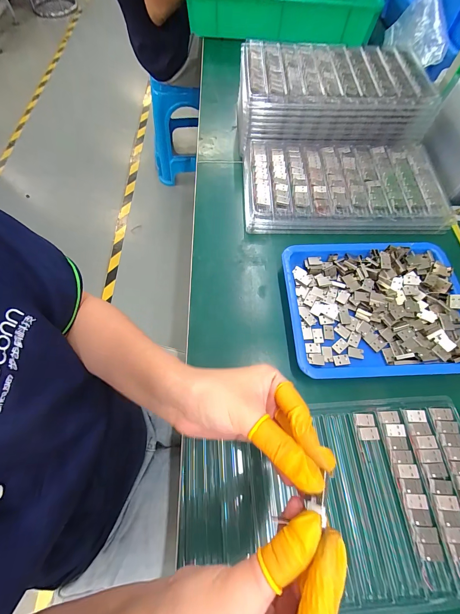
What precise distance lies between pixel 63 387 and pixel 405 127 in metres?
0.597

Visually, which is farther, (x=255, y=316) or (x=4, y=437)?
(x=255, y=316)

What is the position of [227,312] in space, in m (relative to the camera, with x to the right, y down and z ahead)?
(-0.003, 0.007, 0.345)

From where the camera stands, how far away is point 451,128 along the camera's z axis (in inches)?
17.43

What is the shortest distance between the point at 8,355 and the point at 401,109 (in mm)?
582

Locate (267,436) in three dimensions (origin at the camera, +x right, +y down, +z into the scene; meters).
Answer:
(0.024, 0.083, 0.172)

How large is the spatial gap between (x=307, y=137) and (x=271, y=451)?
1.537 feet

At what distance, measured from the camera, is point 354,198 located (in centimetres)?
39.0

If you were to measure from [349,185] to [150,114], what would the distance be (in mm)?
1880

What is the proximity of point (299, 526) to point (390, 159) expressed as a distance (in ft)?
1.664

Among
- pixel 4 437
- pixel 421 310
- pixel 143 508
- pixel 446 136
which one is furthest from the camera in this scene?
pixel 446 136

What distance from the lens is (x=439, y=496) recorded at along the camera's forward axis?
10.02 inches

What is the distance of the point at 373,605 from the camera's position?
22.5cm

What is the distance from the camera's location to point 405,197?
1.294ft

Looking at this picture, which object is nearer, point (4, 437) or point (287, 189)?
point (4, 437)

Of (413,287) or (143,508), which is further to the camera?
(143,508)

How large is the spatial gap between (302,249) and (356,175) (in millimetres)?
172

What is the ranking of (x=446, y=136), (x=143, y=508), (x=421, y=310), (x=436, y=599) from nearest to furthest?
(x=436, y=599) < (x=421, y=310) < (x=143, y=508) < (x=446, y=136)

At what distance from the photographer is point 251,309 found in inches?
13.49

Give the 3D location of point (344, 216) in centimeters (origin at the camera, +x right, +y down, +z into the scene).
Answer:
(16.1, -12.7, 38.0)

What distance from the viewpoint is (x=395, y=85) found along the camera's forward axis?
41.6 centimetres

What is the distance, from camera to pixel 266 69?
0.422 metres

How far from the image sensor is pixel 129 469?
0.395m
